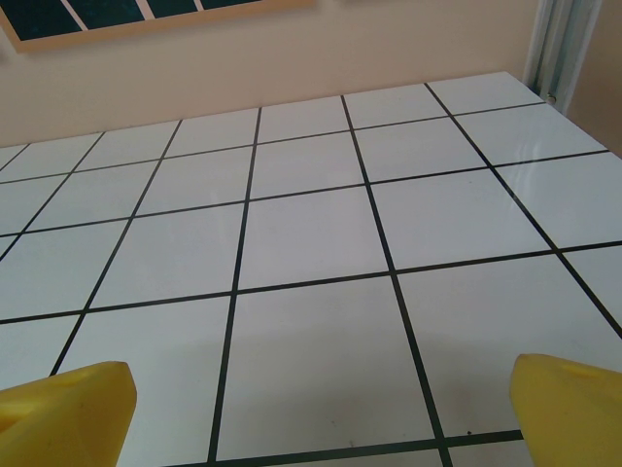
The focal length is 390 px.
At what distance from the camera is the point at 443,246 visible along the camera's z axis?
248 millimetres

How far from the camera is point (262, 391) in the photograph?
190mm

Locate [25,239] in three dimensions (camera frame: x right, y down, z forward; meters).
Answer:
(-0.240, 0.002, 0.320)

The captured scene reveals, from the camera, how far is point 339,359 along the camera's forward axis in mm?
198

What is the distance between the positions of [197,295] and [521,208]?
22.7 centimetres

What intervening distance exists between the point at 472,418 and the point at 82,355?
21.1 cm

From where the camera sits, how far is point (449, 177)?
305 millimetres

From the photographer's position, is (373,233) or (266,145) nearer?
(373,233)

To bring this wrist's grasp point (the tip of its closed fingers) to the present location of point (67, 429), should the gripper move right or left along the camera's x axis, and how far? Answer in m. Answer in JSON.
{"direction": "left", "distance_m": 0.047}

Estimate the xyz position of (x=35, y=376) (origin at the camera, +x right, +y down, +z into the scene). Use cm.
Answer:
(-15.6, 7.8, 21.5)

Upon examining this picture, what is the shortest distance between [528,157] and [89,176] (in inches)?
16.30

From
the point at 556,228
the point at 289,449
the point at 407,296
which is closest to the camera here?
the point at 289,449

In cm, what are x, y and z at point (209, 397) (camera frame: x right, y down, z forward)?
(-5.1, 8.0, 19.1)

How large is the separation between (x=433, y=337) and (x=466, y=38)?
1.242ft

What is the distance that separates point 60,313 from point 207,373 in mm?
121

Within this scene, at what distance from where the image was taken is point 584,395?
68mm

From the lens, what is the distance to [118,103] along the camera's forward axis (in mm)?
459

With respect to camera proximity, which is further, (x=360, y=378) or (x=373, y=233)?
(x=373, y=233)

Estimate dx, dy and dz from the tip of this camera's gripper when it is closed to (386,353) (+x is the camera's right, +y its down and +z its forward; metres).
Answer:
(0.037, 0.025, 0.103)

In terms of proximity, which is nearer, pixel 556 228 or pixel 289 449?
pixel 289 449

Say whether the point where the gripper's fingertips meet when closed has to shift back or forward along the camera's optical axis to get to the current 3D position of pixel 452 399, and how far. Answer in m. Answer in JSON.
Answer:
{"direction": "forward", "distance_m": 0.081}

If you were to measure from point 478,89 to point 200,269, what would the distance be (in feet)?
1.187

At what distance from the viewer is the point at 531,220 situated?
25.6cm

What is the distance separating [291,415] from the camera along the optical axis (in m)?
0.179

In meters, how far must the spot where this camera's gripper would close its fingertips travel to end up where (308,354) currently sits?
0.112

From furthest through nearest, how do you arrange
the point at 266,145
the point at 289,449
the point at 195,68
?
the point at 195,68
the point at 266,145
the point at 289,449

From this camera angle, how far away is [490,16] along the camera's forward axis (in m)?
0.417
